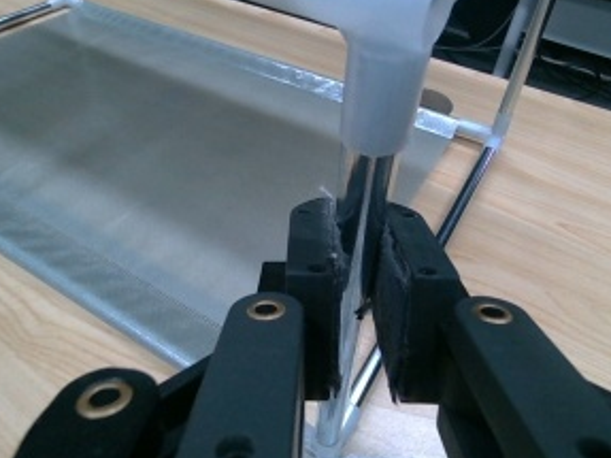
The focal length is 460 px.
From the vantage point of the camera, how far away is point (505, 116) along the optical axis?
333 millimetres

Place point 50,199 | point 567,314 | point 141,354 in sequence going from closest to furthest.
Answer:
point 141,354, point 567,314, point 50,199

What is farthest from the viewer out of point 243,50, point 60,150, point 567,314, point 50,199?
point 243,50

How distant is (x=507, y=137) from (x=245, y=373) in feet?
1.170

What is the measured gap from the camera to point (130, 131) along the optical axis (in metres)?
0.347

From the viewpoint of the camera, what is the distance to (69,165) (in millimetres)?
320

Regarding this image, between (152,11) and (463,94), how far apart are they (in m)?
0.340

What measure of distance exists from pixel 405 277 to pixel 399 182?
0.804ft

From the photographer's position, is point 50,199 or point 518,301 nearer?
point 518,301

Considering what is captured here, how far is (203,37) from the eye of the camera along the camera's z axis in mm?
457

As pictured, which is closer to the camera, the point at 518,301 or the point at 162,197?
the point at 518,301

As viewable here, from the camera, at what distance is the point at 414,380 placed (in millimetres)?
82

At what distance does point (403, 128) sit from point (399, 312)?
1.28 inches

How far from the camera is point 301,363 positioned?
6.5 cm

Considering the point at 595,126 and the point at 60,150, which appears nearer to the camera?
the point at 60,150

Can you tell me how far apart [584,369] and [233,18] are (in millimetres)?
454

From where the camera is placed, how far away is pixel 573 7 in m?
1.318

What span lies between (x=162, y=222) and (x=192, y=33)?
0.268 metres

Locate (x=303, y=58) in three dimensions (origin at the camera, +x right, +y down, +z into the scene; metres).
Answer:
(-0.002, -0.162, 0.437)

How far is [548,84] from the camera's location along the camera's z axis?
1690mm

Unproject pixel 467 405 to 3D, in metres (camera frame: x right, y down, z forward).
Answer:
(0.025, 0.027, 0.071)

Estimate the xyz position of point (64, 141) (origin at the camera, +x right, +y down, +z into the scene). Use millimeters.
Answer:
(-175, -64, 337)

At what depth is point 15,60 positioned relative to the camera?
1.364ft
